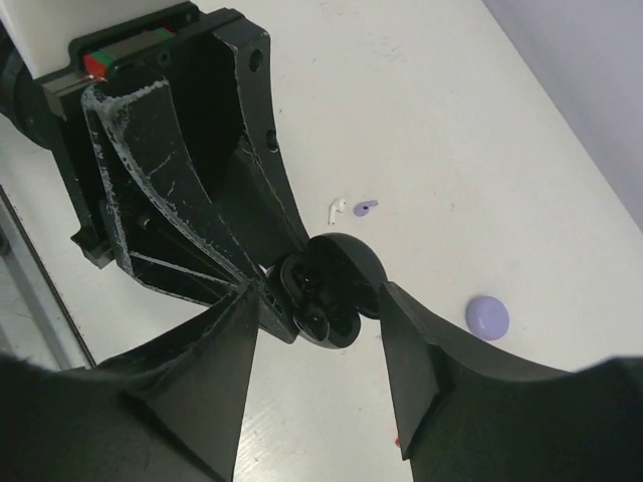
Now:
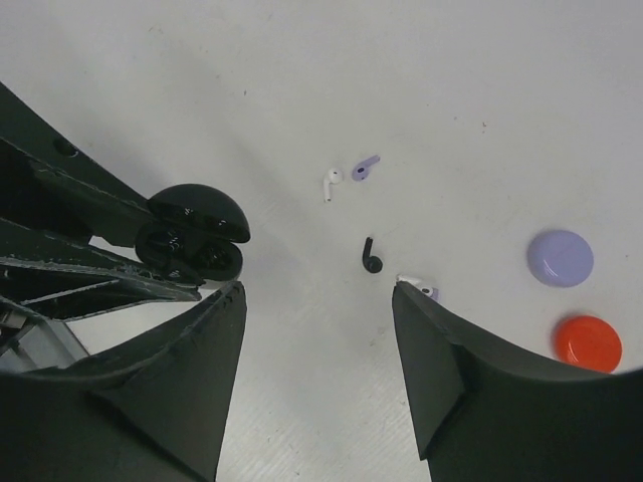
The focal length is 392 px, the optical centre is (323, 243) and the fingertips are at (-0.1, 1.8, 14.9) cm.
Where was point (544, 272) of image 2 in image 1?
[477, 325]
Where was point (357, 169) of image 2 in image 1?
[361, 206]
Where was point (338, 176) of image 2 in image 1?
[344, 206]
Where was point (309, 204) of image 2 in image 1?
[316, 222]
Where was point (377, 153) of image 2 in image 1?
[377, 198]
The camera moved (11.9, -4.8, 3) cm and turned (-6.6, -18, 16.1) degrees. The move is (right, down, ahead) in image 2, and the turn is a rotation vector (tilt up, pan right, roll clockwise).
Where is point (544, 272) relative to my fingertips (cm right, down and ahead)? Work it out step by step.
Same point in image 1: (477, 325)
Lens distortion: small
Without the rotation = (477, 325) rotated by (6.6, 18, -16.1) degrees = (656, 217)
Shift in x = 656 - 544 = 112 px
Pixels from centre = 656 - 323 = 333 px
Depth = (focal length * move right - pixels from centre * move ahead) / shift = (392 * 11.9 - 333 * 3) / 112 = (4664.8 - 999) / 112 = 3665.8 / 112 = 32.7 cm
Right of the camera ~ 18.6 cm
Down from the camera ~ 2.4 cm
From the fingertips = (right, down, depth) - fingertips = (18.6, 2.4, 32.7) - (-0.1, 1.8, 14.9) = (18.7, 0.6, 17.8) cm
Between the fingers? no
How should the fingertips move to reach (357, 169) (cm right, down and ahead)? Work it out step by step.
Same point in image 1: (361, 206)
Lens distortion: small
Without the rotation = (361, 206) rotated by (6.6, 18, -16.1) degrees = (474, 126)
Shift in x = 474 - 357 = 117 px
Pixels from centre = 474 - 323 = 151 px
Depth = (focal length * move right - pixels from centre * move ahead) / shift = (392 * 11.9 - 151 * 3) / 117 = (4664.8 - 453) / 117 = 4211.8 / 117 = 36.0 cm
Right of the camera = (x - centre x) * depth / focal length = (357 - 323) * 36.0 / 392 = 3.1 cm
Down from the camera = (y - centre y) * depth / focal length = (169 - 243) * 36.0 / 392 = -6.8 cm
From the fingertips = (right, down, depth) - fingertips = (3.1, -6.8, 36.0) - (-0.1, 1.8, 14.9) = (3.2, -8.6, 21.1) cm
Between the fingers? no
